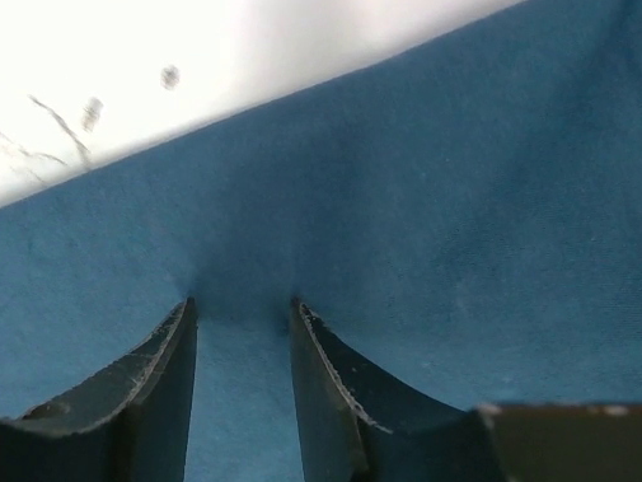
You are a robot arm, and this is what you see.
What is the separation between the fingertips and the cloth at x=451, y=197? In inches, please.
Roughly 2.7 in.
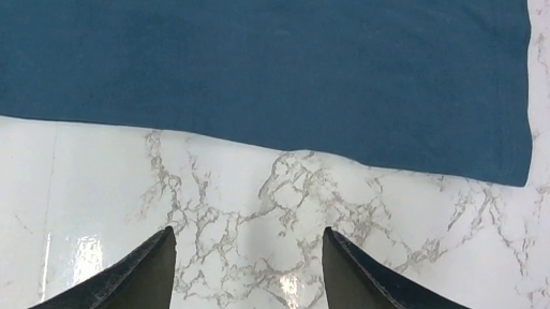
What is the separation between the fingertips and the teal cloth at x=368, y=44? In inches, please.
Roughly 7.2 in.
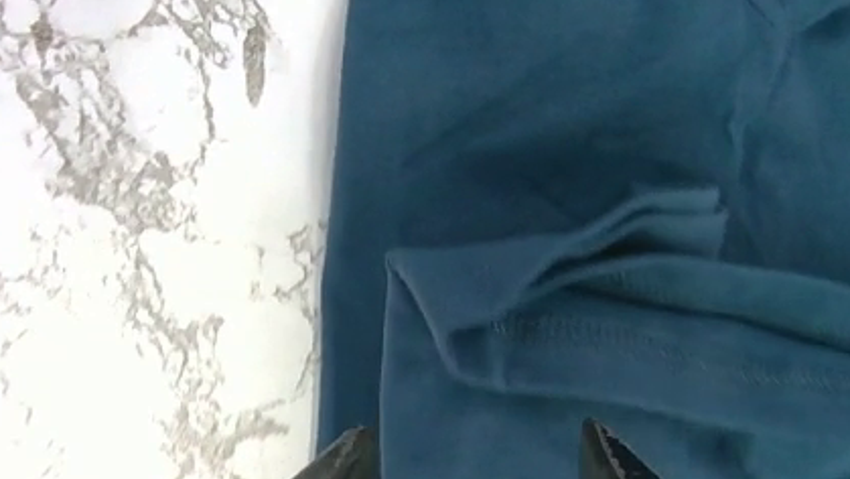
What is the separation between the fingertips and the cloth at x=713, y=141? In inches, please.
Roughly 4.5 in.
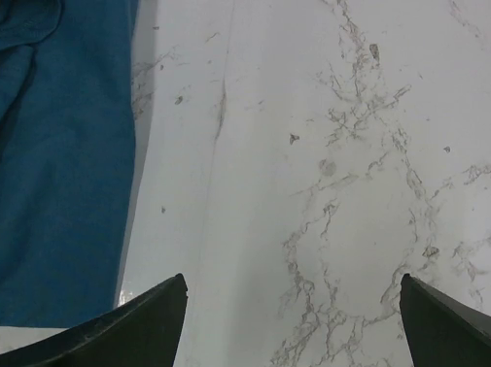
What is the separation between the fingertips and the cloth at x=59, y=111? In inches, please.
Roughly 7.8 in.
